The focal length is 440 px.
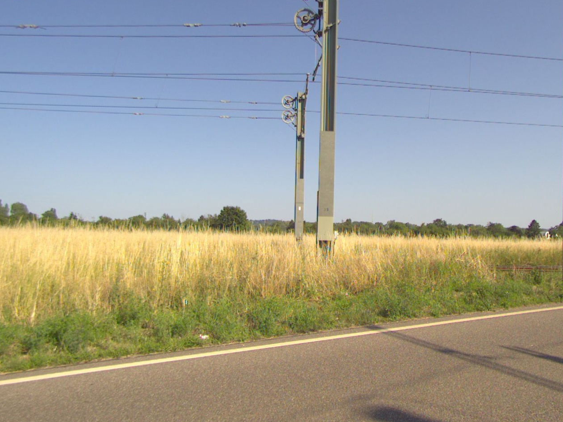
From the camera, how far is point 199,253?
9.32m

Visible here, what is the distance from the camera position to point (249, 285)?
7.87m

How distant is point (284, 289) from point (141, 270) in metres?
2.47

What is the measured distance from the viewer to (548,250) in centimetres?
1963

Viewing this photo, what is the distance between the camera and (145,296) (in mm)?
6932

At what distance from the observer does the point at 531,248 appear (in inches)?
761

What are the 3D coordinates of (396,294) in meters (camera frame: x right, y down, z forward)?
(2.13, 1.49, 8.04)

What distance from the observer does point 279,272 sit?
8025 mm

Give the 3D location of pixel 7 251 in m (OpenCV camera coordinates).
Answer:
(-4.45, 0.63, 7.40)

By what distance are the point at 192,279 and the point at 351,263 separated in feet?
10.4

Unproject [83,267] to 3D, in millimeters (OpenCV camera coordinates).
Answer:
(-2980, 827, 6808)

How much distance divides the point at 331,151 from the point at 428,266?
339cm

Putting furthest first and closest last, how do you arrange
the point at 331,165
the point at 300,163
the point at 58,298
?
1. the point at 300,163
2. the point at 331,165
3. the point at 58,298

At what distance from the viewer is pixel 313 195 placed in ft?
34.3

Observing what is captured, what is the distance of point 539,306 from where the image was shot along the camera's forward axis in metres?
7.86

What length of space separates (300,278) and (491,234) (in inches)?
631

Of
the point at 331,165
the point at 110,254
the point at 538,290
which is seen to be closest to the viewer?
the point at 110,254

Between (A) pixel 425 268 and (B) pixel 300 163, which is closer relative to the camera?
(A) pixel 425 268

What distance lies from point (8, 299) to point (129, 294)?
1537 millimetres

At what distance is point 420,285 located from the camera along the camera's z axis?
8953mm

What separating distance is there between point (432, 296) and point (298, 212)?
11528mm

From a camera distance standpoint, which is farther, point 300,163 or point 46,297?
point 300,163

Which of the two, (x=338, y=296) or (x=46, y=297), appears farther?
(x=338, y=296)
